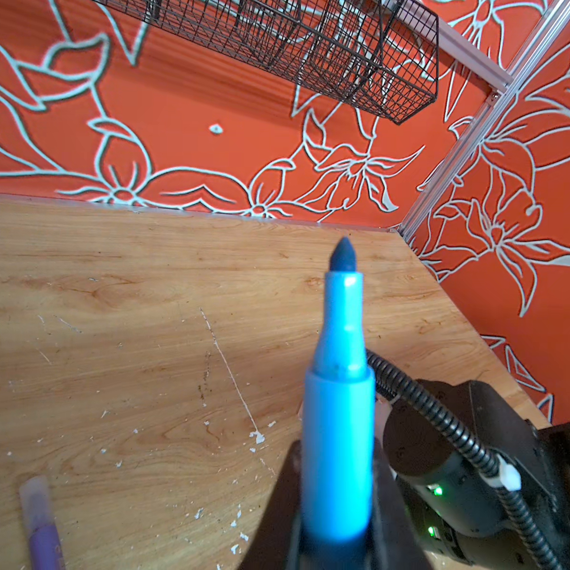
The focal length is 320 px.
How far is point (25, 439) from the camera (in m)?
0.266
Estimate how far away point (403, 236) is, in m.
0.928
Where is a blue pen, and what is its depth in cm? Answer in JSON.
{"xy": [337, 422], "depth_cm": 6.1}
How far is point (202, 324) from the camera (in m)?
0.413
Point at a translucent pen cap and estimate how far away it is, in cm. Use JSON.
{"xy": [33, 491], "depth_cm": 24.4}
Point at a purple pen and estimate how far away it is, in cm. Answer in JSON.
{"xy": [46, 553], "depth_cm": 22.3}
